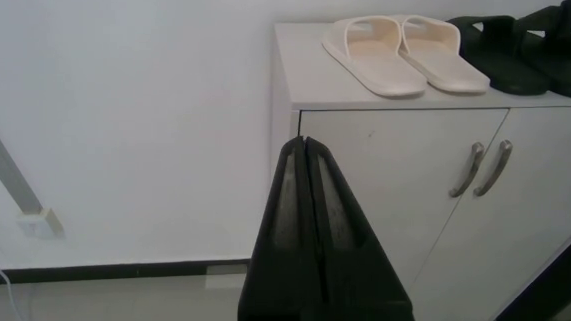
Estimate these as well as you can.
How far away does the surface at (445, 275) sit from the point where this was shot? 59.3 cm
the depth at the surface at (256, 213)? 79.9 cm
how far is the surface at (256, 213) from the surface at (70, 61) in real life 49.2 cm
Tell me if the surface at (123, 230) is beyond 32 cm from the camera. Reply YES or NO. YES
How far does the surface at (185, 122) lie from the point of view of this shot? 63.0 cm
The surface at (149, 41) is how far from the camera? 53.0 cm
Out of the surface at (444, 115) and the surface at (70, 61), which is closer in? The surface at (444, 115)
